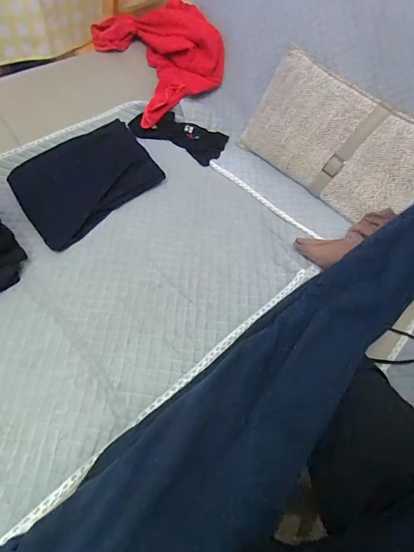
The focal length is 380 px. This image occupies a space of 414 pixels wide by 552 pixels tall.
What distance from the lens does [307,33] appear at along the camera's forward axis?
1044 mm

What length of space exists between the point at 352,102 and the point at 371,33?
21.2 centimetres

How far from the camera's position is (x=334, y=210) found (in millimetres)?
1019

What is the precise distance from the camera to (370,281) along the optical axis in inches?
26.41

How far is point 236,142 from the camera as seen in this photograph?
1201 mm

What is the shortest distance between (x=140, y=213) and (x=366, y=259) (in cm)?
57.5

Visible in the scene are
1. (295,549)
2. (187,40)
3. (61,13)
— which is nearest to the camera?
(295,549)

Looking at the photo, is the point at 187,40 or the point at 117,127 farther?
the point at 187,40

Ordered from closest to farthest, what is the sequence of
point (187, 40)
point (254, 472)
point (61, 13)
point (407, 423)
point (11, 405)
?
point (254, 472)
point (407, 423)
point (11, 405)
point (187, 40)
point (61, 13)

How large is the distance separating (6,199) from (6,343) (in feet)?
1.39

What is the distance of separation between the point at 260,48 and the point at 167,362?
3.294ft

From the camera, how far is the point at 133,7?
1.53 meters

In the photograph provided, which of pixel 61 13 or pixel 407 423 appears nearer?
pixel 407 423

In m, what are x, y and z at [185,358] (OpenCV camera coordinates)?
(-0.043, 0.154, 0.754)

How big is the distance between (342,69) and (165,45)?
61.9cm

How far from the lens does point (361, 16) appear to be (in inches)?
38.65

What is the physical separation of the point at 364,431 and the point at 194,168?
817mm

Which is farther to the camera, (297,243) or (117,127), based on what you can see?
(117,127)

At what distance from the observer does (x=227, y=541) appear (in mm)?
487

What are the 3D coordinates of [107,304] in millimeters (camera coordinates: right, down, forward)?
(-215, 57, 826)

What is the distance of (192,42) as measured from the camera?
1210 mm

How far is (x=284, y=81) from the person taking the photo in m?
1.04

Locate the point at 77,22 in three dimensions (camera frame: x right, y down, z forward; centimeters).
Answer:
(-57.0, -111.6, 155.5)
